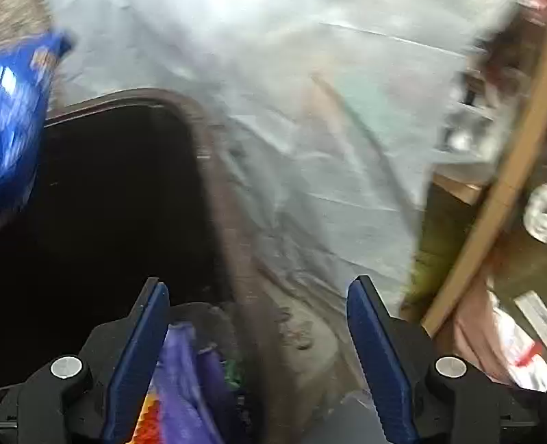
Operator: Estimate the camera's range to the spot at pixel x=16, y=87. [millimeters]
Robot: 123 millimeters
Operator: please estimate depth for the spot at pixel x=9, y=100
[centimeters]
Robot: 12.1 centimeters
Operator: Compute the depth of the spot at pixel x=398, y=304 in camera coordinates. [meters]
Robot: 0.320 meters
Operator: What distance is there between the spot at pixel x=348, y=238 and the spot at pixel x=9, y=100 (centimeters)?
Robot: 23.8 centimeters
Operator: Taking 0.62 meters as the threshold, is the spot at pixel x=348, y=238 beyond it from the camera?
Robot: no
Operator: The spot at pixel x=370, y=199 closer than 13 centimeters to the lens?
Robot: no
